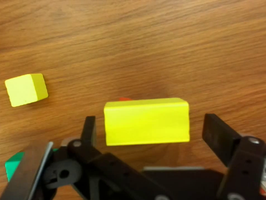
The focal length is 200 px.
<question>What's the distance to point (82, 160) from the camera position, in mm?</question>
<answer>98 mm</answer>
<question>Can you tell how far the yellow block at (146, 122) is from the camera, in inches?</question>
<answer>6.2 in</answer>
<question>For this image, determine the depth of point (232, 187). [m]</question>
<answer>0.076 m</answer>
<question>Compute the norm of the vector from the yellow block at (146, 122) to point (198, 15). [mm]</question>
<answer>137 mm</answer>
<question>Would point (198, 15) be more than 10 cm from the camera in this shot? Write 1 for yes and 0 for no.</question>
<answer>1</answer>
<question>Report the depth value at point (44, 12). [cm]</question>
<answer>21.7 cm</answer>
